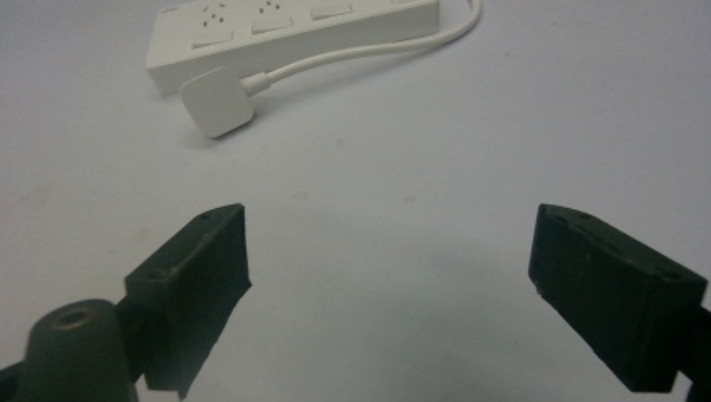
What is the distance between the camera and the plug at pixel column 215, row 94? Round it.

Around 22cm.

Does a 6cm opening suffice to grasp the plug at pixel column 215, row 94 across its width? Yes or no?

Yes.

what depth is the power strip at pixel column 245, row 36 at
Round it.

The depth is 26cm.

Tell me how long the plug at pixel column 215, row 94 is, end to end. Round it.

It's 5cm long.

